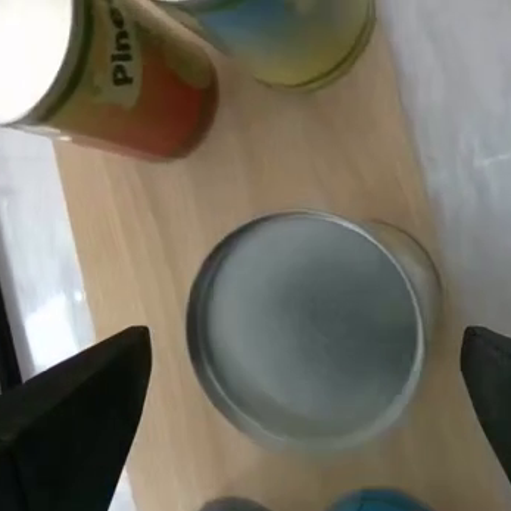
Prompt: If the hand keeps moving straight where it points, how far until the fingertips are level with the can (cm)? Reply in plain English.
Response: About 2.1 cm.

